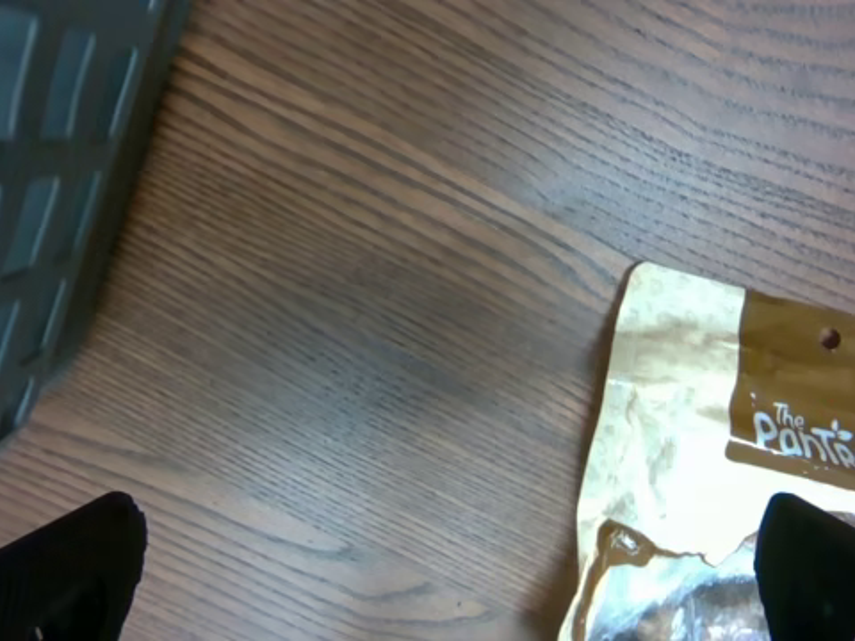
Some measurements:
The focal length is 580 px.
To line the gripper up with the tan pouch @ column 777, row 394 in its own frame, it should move 12.1cm right and 4.1cm down.
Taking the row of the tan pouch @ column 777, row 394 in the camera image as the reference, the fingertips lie below it.
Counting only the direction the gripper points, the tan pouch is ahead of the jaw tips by 10.3cm.
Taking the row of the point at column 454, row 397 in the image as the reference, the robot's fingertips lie below it.
